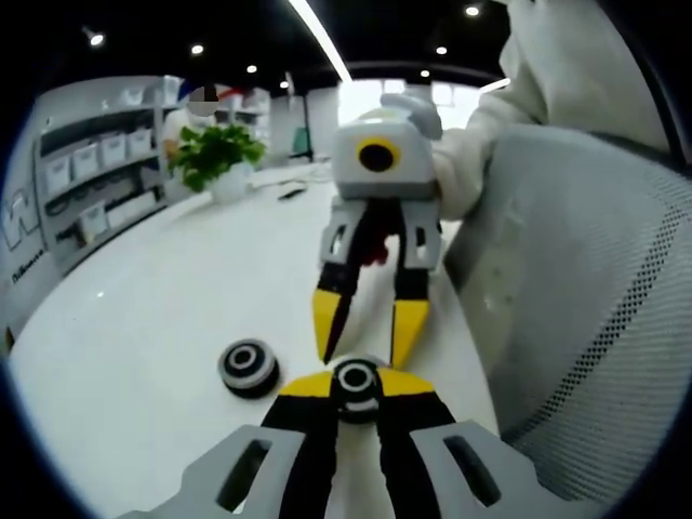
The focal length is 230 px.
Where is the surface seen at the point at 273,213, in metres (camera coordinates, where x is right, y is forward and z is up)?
(-0.180, 0.496, 0.117)

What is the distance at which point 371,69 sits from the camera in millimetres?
3638

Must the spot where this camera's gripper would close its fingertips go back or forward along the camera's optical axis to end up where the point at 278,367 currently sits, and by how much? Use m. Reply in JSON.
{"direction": "forward", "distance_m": 0.029}

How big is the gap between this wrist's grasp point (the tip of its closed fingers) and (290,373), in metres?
0.058

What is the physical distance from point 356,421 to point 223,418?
87 mm

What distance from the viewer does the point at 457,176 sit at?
21.5cm

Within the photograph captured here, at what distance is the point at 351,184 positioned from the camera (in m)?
0.164

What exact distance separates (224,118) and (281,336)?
3858 mm

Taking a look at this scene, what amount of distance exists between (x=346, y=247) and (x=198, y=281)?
8.73 inches

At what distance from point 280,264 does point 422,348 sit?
20.0 cm

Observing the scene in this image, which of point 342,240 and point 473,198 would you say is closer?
point 342,240

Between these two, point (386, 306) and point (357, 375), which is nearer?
point (357, 375)

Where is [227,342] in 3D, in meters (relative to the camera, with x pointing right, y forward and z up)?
(-0.107, 0.169, -0.066)

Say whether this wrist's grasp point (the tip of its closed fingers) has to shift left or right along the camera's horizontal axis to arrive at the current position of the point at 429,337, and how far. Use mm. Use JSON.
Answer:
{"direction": "right", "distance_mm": 57}

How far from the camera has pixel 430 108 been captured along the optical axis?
0.129 metres

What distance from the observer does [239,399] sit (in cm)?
12.3

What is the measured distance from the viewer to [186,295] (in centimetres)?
22.8

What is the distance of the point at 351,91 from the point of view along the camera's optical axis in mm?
3984

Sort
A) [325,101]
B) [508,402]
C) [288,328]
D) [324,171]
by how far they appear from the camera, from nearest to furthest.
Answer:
[508,402] < [288,328] < [324,171] < [325,101]

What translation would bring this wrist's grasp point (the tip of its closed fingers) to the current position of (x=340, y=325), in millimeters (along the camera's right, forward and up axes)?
(-12, 41, 16)

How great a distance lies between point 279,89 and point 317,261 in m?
5.405

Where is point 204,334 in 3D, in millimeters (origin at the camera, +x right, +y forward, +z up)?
(-136, 175, -65)

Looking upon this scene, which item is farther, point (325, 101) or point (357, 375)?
point (325, 101)

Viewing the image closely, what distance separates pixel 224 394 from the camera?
124 millimetres

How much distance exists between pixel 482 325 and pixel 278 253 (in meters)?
0.267

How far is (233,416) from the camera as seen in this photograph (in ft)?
0.362

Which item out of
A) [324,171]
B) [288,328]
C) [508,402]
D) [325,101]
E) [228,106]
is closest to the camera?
[508,402]
